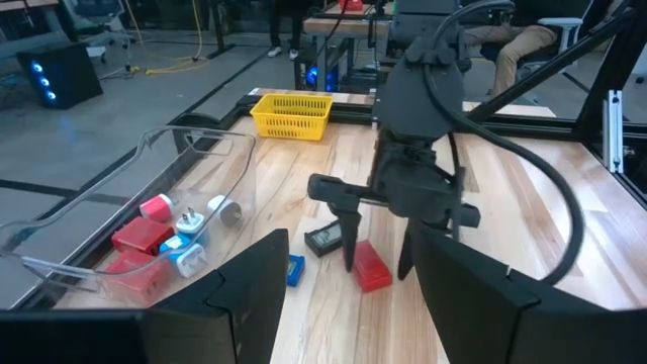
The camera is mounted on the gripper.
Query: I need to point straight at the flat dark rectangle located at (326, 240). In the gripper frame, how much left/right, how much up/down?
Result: 1.1 cm left, 15.4 cm down.
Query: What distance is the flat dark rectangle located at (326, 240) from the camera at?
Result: 42.1 cm.
